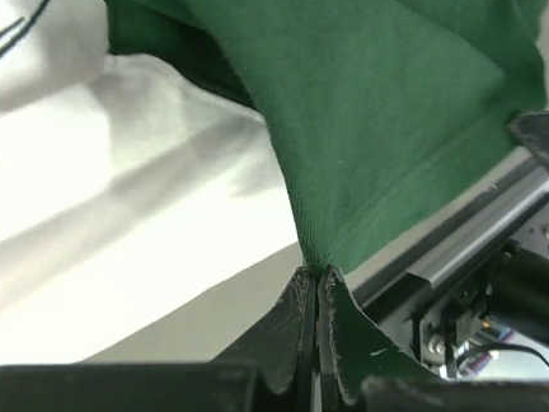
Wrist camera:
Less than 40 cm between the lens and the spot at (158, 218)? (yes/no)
Yes.
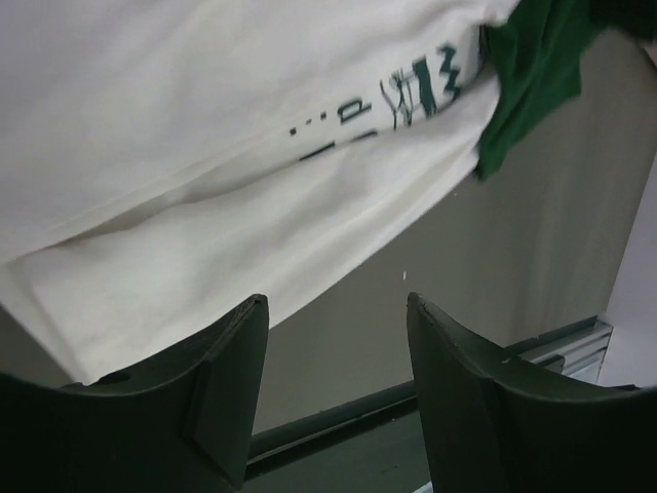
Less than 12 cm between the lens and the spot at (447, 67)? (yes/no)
No.
